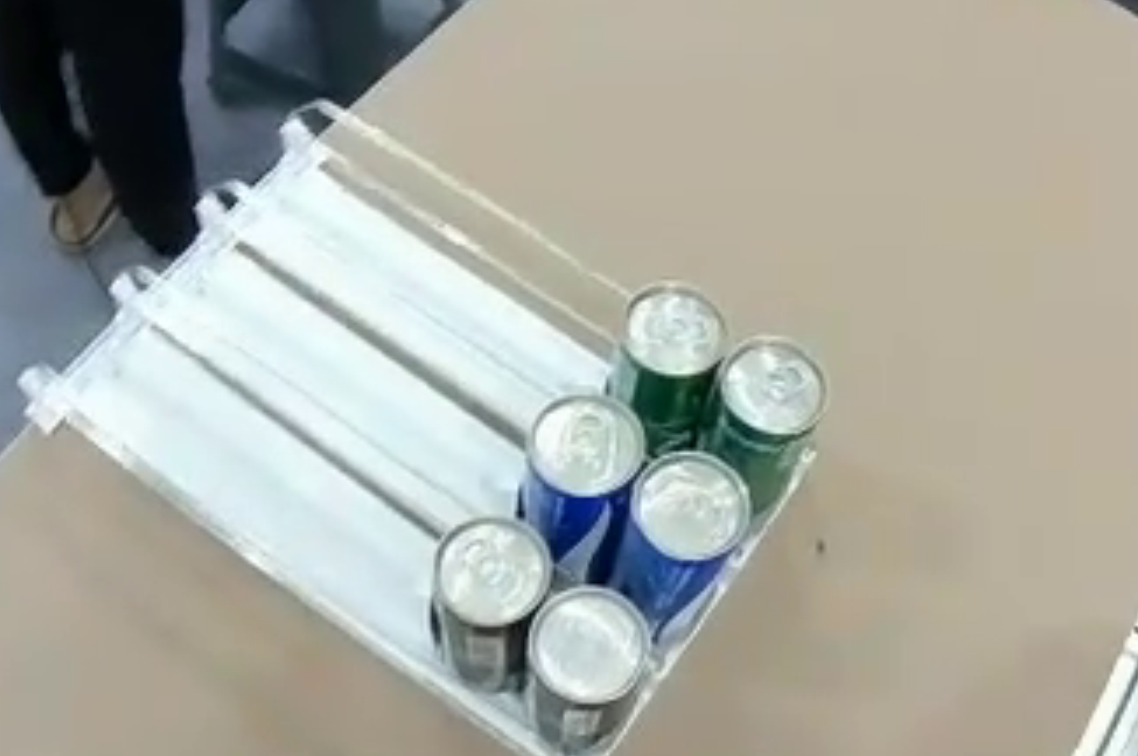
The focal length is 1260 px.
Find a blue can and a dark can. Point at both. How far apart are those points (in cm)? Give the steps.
Blue can: at (586, 446), depth ≈ 55.4 cm
Dark can: at (586, 642), depth ≈ 53.1 cm
Difference across the image ≈ 8.3 cm
Depth difference = 55.4 - 53.1 = 2.3 cm
Straight-line distance = sqrt(difference across the image^2 + depth difference^2) = sqrt(8.3^2 + 2.3^2) = 8.6 cm
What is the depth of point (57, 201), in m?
1.614
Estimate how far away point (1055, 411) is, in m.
0.778
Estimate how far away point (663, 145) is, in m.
0.819
